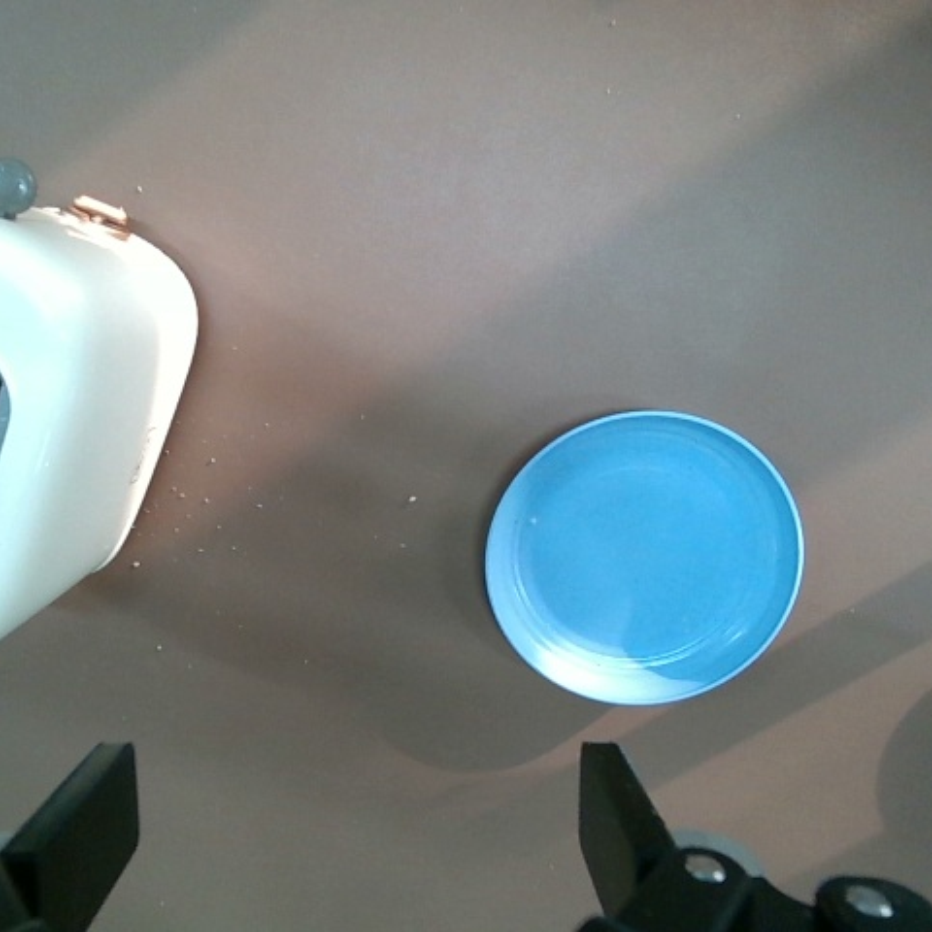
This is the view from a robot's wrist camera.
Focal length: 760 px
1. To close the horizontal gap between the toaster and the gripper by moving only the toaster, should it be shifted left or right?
Right.
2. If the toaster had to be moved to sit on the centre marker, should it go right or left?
Right.
